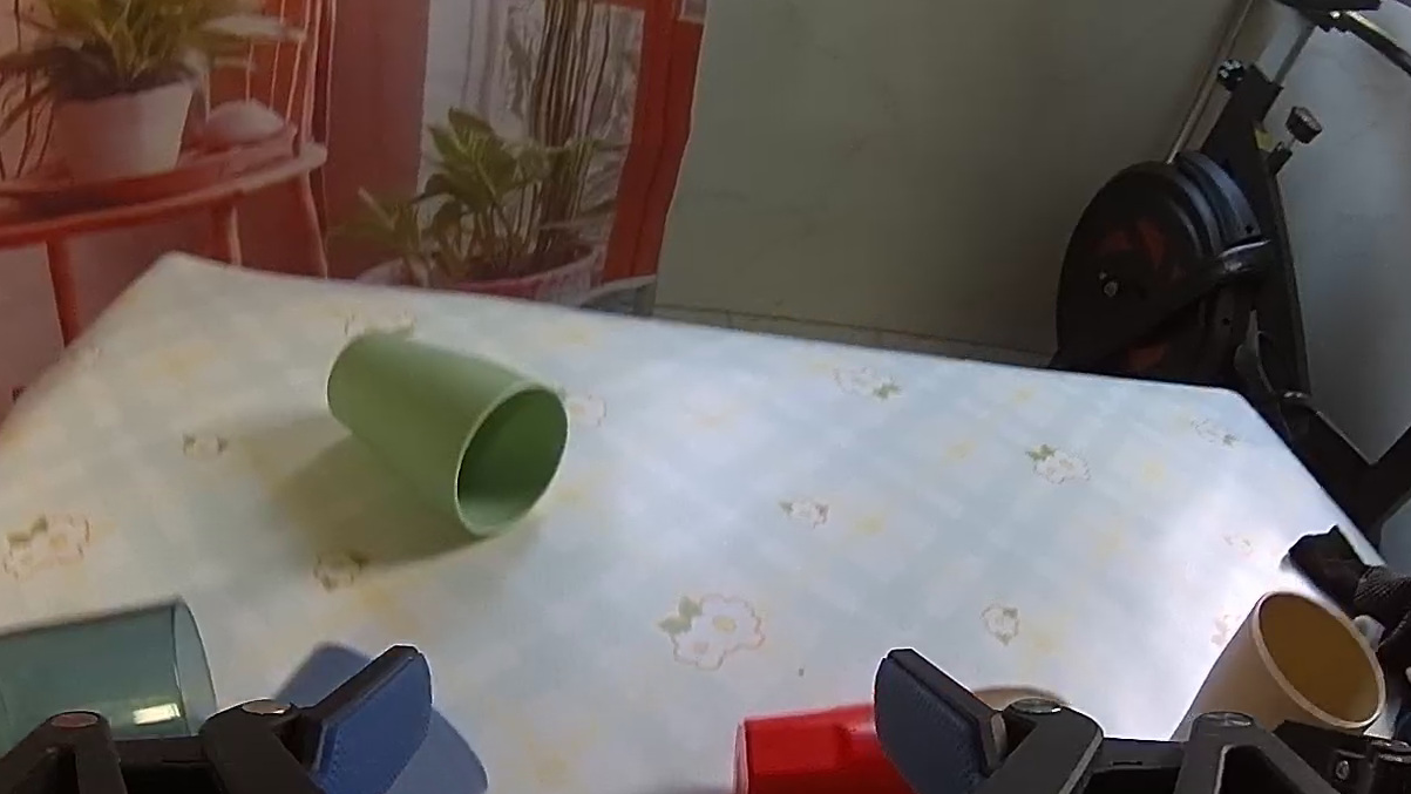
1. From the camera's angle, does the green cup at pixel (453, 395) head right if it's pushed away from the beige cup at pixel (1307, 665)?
No.
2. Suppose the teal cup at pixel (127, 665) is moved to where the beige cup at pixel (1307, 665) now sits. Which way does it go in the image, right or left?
Right.
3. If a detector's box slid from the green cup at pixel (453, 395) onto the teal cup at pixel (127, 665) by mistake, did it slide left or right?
Left.
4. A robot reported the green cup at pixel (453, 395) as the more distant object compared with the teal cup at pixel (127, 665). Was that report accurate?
Yes.
